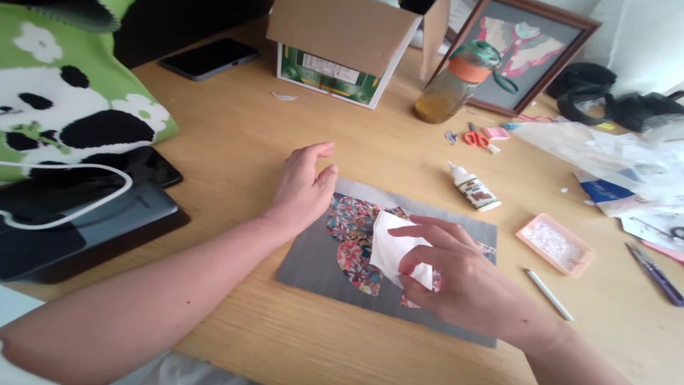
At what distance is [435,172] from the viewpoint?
41.8cm

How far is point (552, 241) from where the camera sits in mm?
391

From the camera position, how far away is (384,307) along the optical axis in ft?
0.890

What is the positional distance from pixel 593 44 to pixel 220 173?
41.47 inches

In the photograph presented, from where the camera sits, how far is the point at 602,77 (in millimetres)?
692

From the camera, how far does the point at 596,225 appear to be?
0.441 m

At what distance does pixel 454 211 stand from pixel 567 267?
0.612 feet

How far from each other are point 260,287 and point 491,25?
0.681m

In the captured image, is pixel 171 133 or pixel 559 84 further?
pixel 559 84

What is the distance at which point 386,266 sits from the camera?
253 millimetres

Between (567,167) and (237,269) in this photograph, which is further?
(567,167)

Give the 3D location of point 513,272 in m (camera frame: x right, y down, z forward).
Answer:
(0.228, 0.142, 0.345)

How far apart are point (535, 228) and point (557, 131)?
13.83 inches

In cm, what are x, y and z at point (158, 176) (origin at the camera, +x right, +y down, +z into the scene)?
(-29.1, -3.3, 40.1)

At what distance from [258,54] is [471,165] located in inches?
18.83

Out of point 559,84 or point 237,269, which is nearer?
point 237,269

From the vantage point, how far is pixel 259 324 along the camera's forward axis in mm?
243

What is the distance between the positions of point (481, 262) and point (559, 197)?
1.195 ft

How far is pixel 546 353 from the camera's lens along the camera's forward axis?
0.605 feet

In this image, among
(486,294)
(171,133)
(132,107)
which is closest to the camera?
(486,294)

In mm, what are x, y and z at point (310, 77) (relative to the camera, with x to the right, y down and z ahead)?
(-56, -263, 446)

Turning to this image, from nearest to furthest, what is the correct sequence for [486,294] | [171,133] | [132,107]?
[486,294], [132,107], [171,133]

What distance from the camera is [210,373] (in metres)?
0.243
